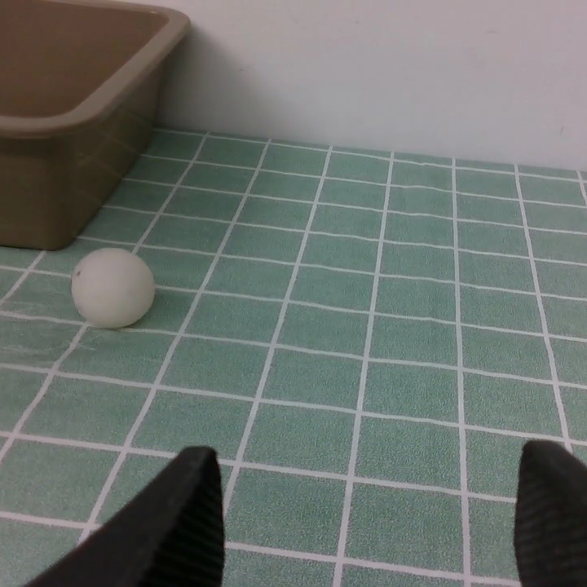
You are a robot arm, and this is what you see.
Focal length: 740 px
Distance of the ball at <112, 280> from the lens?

about 35.7 cm

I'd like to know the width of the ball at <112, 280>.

about 3.9 cm

